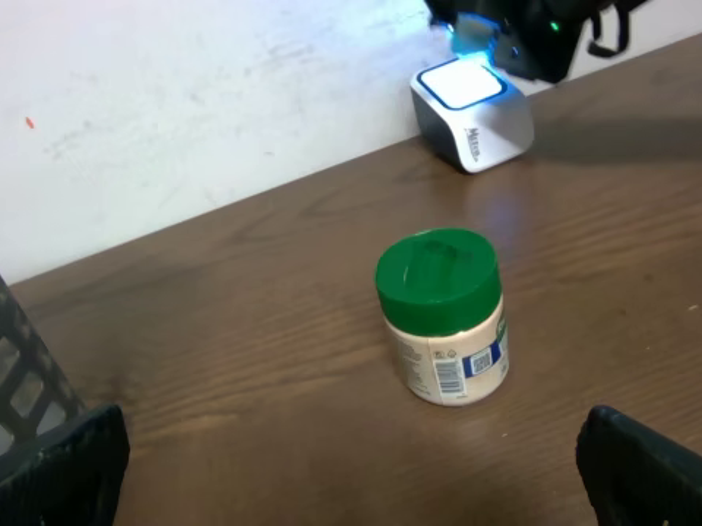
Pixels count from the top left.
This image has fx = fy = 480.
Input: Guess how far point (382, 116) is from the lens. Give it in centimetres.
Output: 59.5 cm
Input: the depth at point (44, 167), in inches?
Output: 20.9 in
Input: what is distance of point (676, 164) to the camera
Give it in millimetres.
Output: 417 mm
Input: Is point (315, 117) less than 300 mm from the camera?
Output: nope
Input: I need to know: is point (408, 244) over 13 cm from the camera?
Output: yep
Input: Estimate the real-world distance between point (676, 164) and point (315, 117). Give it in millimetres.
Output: 378 mm
